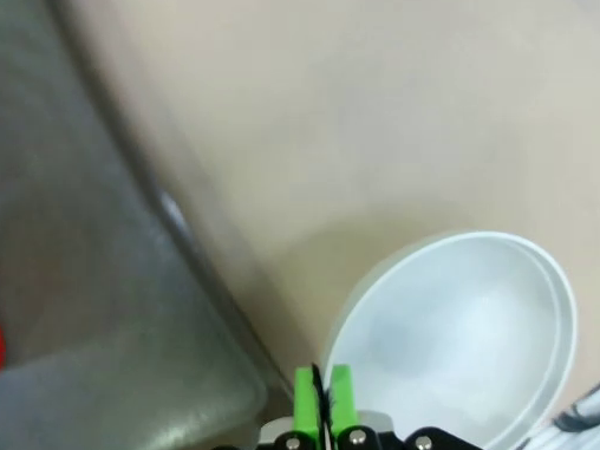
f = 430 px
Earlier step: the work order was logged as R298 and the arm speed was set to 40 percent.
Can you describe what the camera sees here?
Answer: A white, round, bowl-like container sits on a plain beige surface near a gripper with bright green fingertips. A grey metal surface with a raised edge fills the left side, with a bit of something red at the far left. Part of a striped item shows in the lower right corner.
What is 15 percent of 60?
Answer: 15 percent of 60 is 9.
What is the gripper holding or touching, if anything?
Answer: Its green fingertips are at the rim of the white round container, and they seem to be touching or gripping it.
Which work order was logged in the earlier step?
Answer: Work order R298
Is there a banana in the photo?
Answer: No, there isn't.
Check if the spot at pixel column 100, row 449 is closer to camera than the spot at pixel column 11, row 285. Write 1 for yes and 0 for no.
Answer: 0
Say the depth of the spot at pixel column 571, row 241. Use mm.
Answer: roughly 269 mm
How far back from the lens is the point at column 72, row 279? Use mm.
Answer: roughly 214 mm
